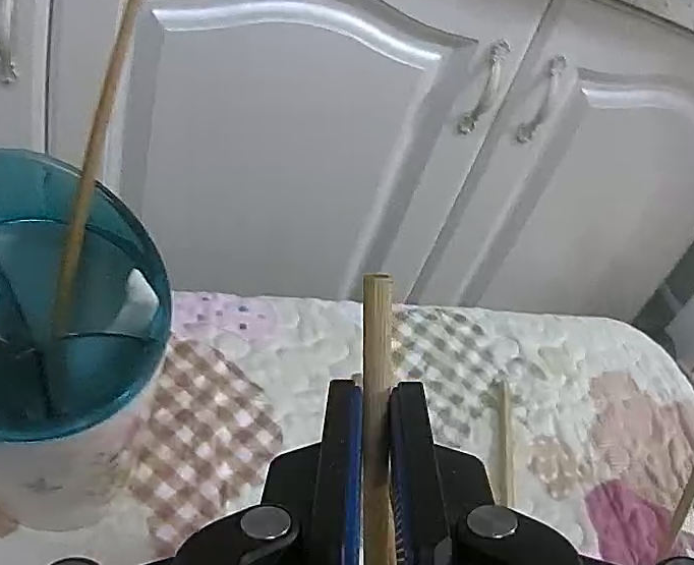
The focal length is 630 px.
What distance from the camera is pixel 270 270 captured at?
0.73 metres

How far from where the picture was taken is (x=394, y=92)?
23.07 inches

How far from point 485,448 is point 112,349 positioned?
24.5 centimetres

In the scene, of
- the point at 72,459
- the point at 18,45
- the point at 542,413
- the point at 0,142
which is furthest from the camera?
the point at 0,142

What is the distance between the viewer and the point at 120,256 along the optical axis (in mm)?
261

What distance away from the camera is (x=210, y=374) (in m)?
0.37

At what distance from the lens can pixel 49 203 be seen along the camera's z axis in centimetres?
25.8

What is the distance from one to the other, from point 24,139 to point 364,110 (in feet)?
1.09

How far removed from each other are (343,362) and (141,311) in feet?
0.58

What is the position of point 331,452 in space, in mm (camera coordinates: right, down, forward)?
(-3, 27, 97)

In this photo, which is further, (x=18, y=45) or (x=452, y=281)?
(x=452, y=281)

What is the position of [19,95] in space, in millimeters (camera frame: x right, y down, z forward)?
(-298, -165, 494)

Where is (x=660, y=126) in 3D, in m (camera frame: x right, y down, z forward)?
(0.386, -0.189, 0.685)

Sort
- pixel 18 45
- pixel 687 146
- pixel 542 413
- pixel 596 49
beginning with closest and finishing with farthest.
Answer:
pixel 542 413 < pixel 18 45 < pixel 596 49 < pixel 687 146

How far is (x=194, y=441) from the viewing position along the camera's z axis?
1.091 ft

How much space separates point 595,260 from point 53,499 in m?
0.80

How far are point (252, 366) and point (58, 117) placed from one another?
0.33m

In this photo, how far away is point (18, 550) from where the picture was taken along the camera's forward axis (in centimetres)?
25.7

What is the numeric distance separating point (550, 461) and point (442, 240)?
1.335ft

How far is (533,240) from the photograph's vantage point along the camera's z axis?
2.607ft

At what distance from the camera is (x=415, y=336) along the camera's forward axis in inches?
17.08

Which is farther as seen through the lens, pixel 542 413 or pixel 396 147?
pixel 396 147
